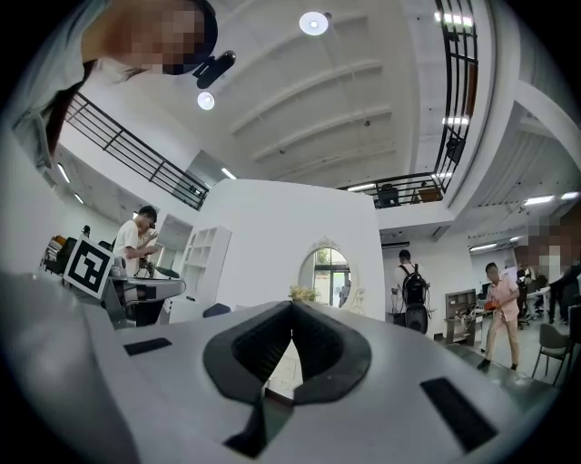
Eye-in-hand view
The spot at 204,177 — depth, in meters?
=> 4.026 meters
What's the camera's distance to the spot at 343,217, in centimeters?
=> 115.7 centimeters
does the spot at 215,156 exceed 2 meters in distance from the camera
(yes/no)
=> yes
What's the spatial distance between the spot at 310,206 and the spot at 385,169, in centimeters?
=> 496.3 centimeters
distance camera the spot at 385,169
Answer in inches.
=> 171.4 inches
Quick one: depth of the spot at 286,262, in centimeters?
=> 125.0 centimeters
